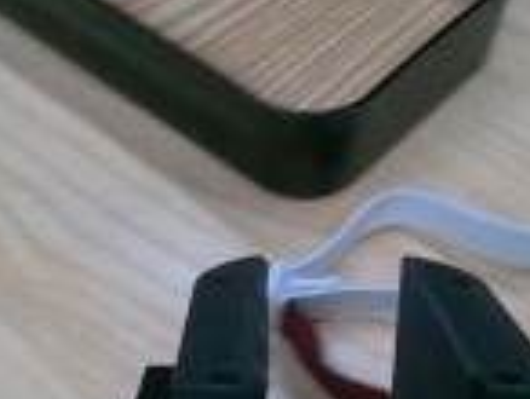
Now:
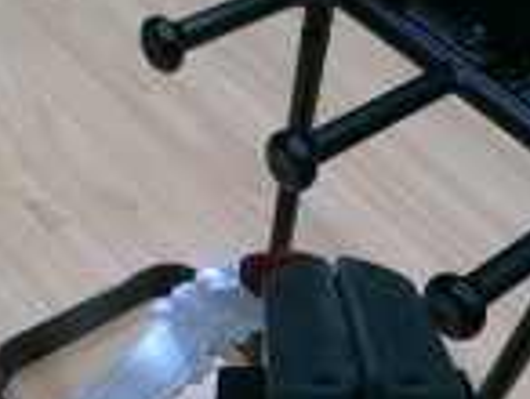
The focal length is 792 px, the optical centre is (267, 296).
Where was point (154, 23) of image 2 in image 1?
out of view
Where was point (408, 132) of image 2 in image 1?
out of view
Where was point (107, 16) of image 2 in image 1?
out of view
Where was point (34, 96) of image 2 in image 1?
out of view
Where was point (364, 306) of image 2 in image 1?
on the gripper
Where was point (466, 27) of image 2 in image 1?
out of view
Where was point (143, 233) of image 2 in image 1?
out of view
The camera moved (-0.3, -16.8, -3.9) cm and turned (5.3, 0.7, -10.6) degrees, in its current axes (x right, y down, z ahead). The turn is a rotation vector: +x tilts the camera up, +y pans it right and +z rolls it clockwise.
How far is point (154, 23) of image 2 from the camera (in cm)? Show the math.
Match in image 1: out of view, so can't triangulate
Depth ≈ 17.1 cm
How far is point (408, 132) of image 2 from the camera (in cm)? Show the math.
Match in image 1: out of view, so can't triangulate
Depth ≈ 46.5 cm
